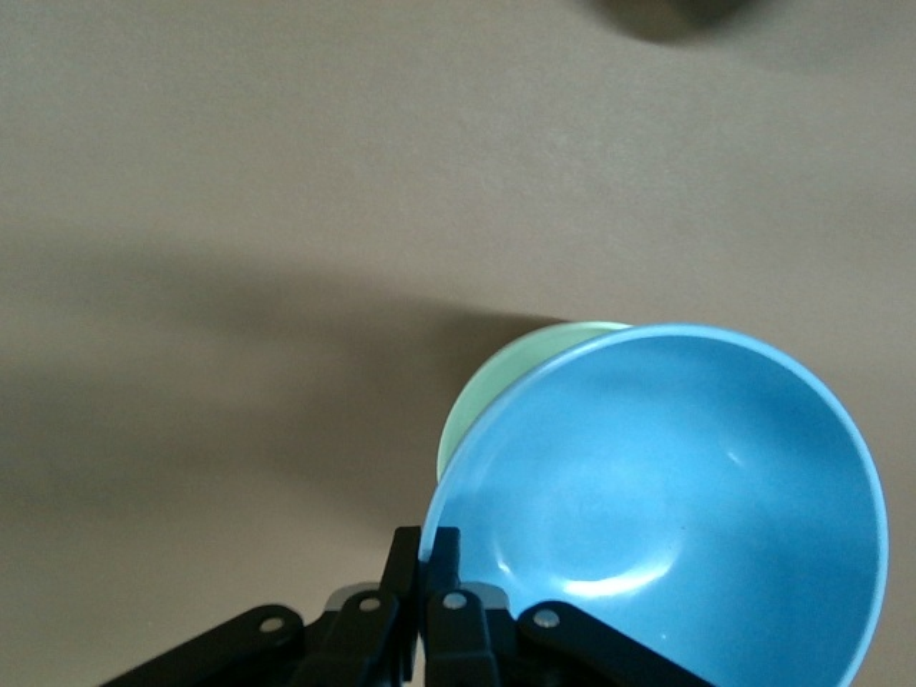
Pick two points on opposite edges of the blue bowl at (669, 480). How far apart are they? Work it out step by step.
True size ≈ 11.4 cm
Edge pixels: (475, 423), (886, 563)
Apparent size = √((886 − 475)² + (563 − 423)²) = 434 px
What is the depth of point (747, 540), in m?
0.17
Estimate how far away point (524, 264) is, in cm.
28.0
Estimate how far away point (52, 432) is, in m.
0.29
